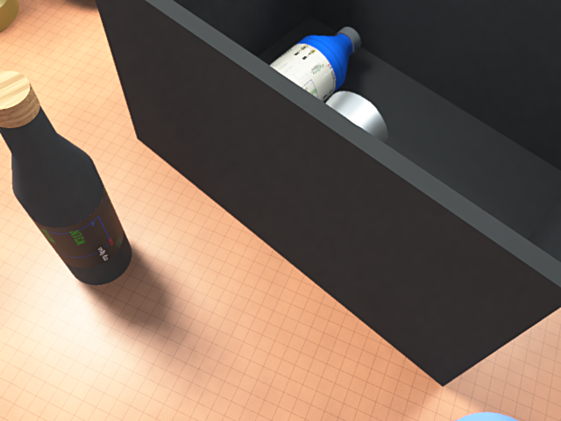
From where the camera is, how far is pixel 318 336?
482mm

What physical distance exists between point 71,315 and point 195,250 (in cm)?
12.6

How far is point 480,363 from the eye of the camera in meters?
0.48

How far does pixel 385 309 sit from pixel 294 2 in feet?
1.30

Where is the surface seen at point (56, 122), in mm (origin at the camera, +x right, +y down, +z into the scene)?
(-250, -98, 589)

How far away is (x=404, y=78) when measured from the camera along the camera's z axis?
0.64m

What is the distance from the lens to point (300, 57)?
1.835ft

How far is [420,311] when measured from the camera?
40.0cm

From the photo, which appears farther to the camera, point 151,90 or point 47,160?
point 151,90

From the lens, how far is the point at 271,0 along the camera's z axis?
0.60 metres

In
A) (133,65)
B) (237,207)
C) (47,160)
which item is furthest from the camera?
(237,207)

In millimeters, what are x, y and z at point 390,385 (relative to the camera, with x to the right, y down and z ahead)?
(97, 153, 463)

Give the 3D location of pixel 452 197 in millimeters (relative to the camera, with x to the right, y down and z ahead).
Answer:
(98, -7, 301)

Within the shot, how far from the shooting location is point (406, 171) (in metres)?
0.31

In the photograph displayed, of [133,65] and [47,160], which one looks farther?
[133,65]

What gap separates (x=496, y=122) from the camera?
23.68 inches

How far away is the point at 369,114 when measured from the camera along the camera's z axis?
0.52 metres

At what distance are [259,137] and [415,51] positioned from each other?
0.31 metres

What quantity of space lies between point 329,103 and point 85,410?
0.36 meters

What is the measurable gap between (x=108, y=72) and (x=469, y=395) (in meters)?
0.52

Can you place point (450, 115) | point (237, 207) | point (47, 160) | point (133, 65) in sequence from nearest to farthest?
point (47, 160), point (133, 65), point (237, 207), point (450, 115)

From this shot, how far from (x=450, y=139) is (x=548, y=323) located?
0.22m

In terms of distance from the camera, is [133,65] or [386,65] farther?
[386,65]
